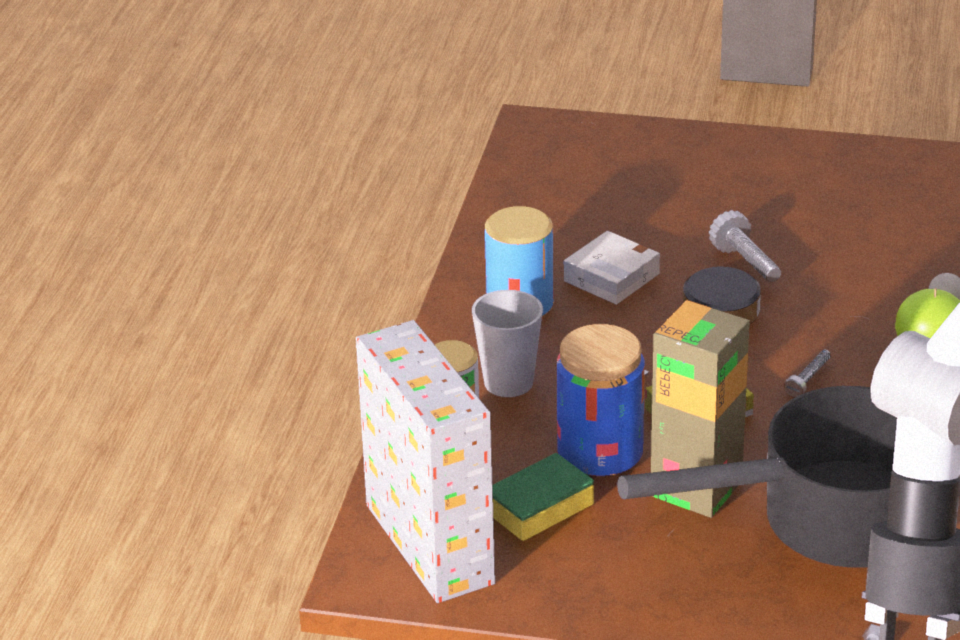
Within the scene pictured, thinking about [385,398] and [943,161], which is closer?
[385,398]

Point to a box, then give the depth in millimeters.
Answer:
(427, 460), 2275 millimeters

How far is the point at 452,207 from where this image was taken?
427.0 cm

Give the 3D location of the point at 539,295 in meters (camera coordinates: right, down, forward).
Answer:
(0.065, -0.027, 2.730)

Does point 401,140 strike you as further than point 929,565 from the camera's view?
Yes

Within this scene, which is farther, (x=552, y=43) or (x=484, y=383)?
(x=552, y=43)

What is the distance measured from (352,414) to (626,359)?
1.383 meters

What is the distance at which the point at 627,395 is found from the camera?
2.463 metres

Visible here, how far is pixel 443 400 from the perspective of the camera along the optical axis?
2282mm

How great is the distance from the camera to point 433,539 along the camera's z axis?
2322 mm

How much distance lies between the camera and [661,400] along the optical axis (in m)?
2.415

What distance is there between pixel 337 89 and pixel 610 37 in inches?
21.50

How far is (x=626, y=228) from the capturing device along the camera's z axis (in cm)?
289.9

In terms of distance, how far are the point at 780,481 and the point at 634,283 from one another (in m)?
0.454

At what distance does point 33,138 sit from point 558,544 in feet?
7.588

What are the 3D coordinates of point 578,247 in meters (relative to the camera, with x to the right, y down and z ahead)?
(0.114, -0.084, 2.868)

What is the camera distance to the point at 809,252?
2.848 metres

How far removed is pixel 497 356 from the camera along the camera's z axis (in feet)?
8.522
